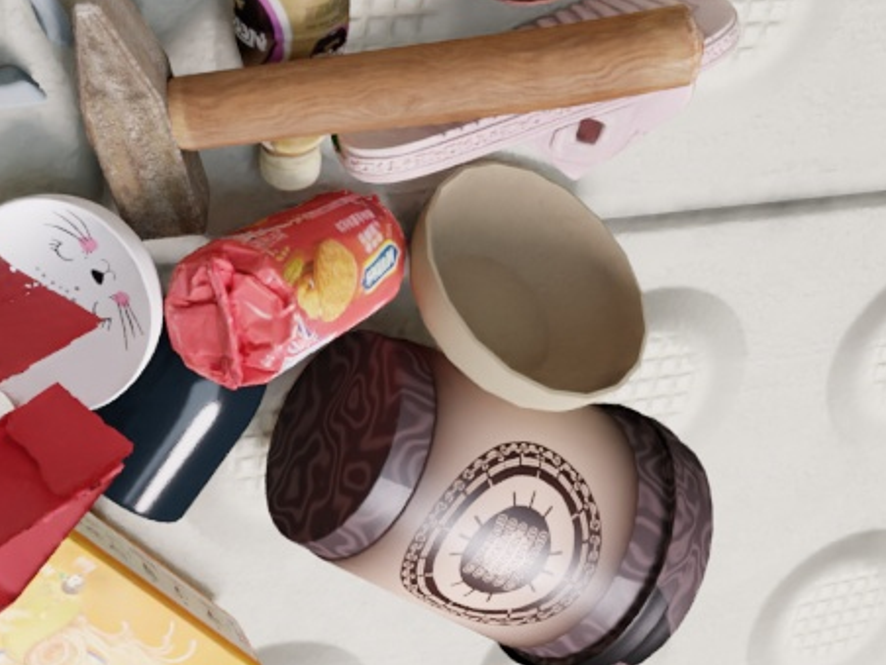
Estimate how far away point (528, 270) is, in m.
0.995
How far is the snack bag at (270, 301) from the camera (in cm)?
95.0
